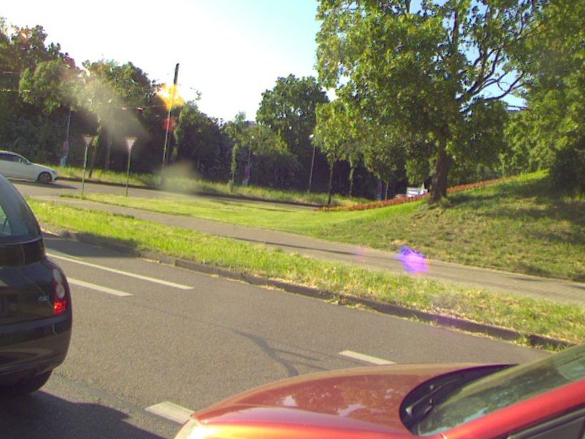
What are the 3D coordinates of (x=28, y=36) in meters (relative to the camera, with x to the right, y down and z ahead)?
(-28.54, -19.00, 74.55)

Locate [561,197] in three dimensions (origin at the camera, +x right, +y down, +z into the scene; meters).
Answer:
(8.23, -0.66, 22.10)

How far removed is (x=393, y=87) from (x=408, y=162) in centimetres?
2296

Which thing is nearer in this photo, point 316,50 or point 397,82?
point 397,82

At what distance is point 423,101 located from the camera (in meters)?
22.0

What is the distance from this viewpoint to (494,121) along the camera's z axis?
20678 mm

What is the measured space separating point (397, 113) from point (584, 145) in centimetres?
652

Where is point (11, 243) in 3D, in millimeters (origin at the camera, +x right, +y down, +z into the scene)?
(-1615, 129, 4005)

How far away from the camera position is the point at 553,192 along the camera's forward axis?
75.1ft

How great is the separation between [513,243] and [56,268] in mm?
16504

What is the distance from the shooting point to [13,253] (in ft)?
13.0

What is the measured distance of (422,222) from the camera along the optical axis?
2289 centimetres

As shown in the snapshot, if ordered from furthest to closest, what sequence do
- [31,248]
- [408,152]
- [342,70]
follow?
[408,152] → [342,70] → [31,248]

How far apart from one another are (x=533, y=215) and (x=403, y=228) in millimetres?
3930

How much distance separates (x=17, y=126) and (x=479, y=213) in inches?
2439

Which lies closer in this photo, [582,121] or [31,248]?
[31,248]

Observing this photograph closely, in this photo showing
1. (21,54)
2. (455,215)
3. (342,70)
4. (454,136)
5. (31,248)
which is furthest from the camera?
(21,54)

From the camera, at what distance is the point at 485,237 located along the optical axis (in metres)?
20.3

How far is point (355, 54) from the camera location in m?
21.1

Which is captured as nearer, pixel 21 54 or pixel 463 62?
pixel 463 62

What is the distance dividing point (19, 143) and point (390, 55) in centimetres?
6113

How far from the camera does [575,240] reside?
61.8 feet

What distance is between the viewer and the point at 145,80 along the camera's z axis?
249 ft
